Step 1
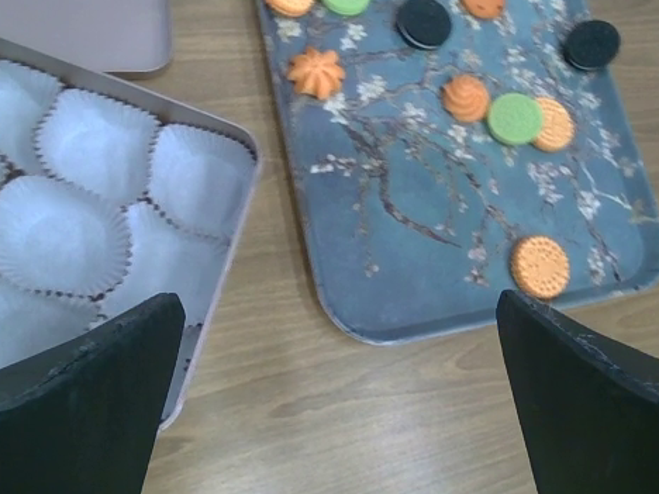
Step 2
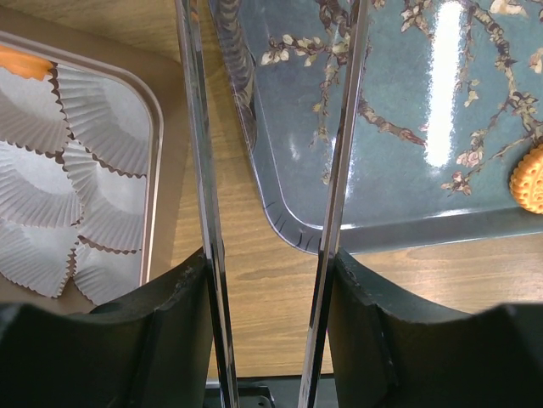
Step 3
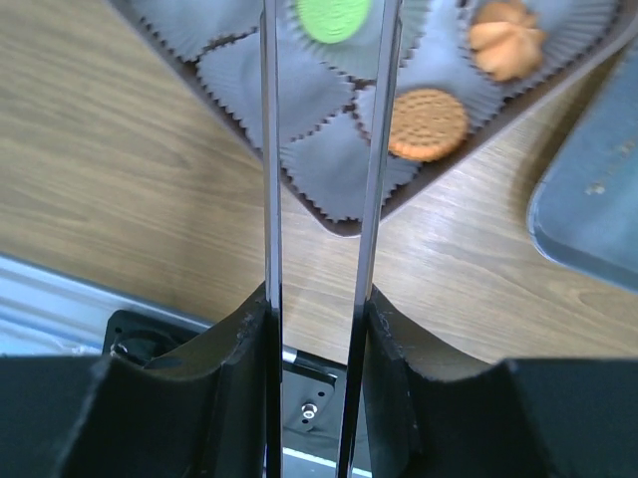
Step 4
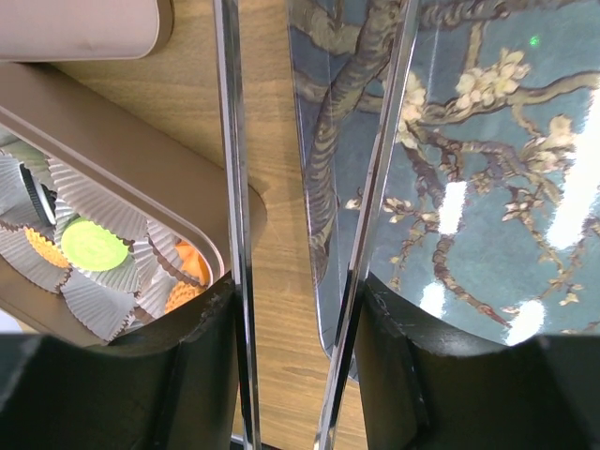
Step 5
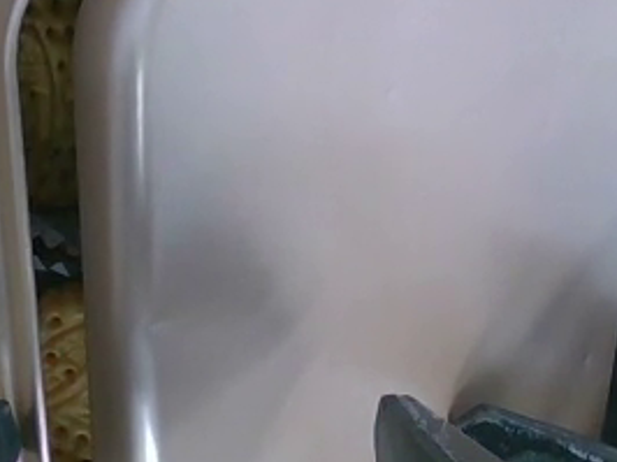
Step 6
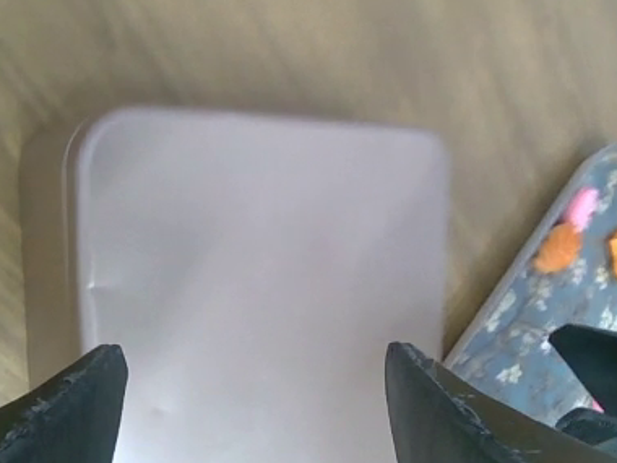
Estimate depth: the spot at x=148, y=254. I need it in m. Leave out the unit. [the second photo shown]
0.199
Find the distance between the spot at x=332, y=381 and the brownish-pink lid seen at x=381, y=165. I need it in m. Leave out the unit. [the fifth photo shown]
0.042
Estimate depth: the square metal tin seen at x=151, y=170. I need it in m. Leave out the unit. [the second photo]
0.167
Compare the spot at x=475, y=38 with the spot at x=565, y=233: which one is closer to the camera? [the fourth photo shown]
spot at x=475, y=38
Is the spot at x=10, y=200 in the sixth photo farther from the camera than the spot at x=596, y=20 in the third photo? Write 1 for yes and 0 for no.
1
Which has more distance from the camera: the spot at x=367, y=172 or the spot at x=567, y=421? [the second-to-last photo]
spot at x=567, y=421
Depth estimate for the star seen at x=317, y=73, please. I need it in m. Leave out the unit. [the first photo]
0.402
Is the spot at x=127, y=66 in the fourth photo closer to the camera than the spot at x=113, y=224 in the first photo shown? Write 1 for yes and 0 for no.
1
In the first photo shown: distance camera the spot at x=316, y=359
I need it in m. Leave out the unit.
0.367
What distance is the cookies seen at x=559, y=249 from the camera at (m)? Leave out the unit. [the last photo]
0.461
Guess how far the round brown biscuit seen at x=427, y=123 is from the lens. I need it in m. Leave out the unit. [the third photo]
0.218
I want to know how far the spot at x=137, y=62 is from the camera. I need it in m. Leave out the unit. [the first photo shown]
0.379
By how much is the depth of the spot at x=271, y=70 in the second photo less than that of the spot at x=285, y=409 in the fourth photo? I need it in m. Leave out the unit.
0.143
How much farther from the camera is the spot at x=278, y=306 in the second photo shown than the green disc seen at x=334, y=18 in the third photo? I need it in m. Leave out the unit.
0.087
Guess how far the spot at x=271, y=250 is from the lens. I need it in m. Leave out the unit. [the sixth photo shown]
0.244
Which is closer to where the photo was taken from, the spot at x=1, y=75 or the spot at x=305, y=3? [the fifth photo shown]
spot at x=1, y=75
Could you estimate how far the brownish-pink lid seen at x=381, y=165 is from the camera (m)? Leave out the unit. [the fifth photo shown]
0.172
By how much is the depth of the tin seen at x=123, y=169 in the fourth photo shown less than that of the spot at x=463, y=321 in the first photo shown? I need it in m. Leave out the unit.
0.208
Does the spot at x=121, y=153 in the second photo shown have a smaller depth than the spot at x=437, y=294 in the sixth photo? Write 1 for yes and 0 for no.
1
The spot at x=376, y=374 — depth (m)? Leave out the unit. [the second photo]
0.070
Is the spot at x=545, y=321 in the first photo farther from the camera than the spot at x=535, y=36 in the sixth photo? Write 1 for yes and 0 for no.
0
